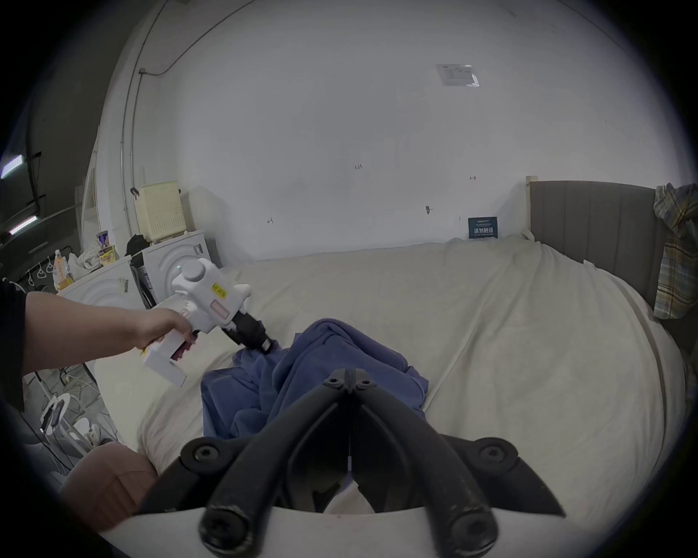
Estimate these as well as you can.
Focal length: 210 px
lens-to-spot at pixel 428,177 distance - 0.949m
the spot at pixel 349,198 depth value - 1.102m
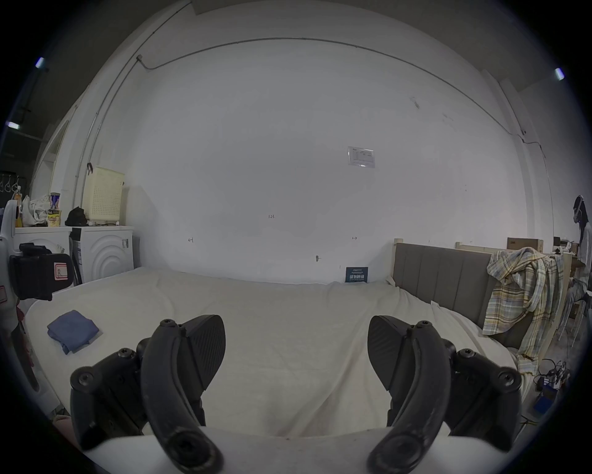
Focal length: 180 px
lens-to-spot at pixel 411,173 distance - 1.234m
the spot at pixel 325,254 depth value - 1.239m
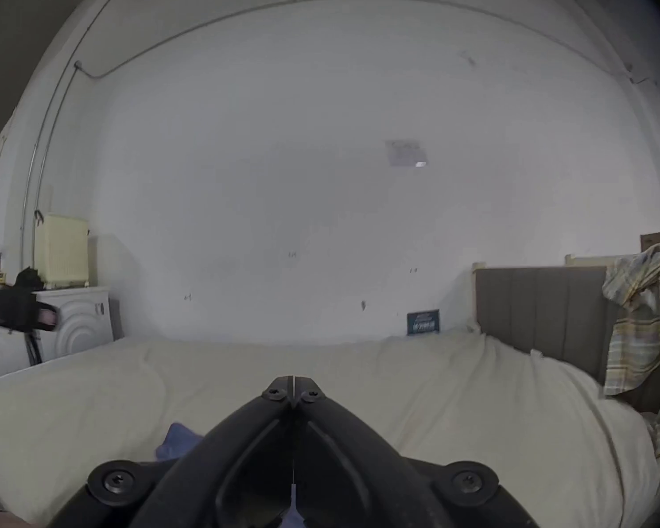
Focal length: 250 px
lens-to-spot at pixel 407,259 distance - 1.250m
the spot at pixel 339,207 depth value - 1.273m
